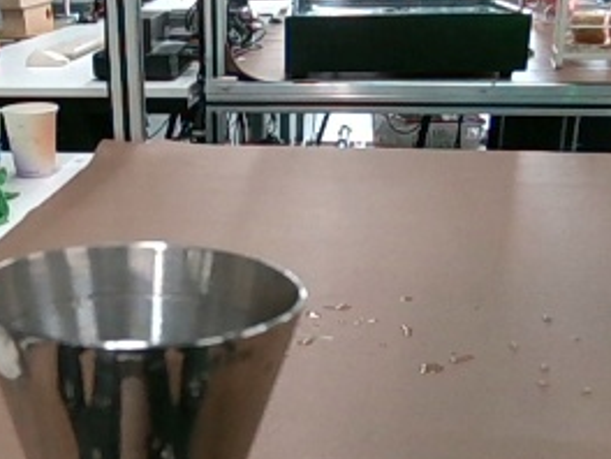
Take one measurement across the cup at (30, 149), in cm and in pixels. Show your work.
Real span: about 9.5 cm
Edge pixels: (30, 103), (30, 177)
Apparent span = 177 - 103 = 74 px
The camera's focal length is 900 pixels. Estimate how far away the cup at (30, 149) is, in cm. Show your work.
Distance from the camera = focal length * real span / apparent span = 900 * 9.5 / 74 = 115.5 cm
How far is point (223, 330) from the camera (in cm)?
14.2
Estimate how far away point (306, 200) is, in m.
1.019
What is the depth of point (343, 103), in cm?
179.3
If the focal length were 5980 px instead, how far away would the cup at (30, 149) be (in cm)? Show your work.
Distance from the camera = focal length * real span / apparent span = 5980 * 9.5 / 74 = 767.7 cm
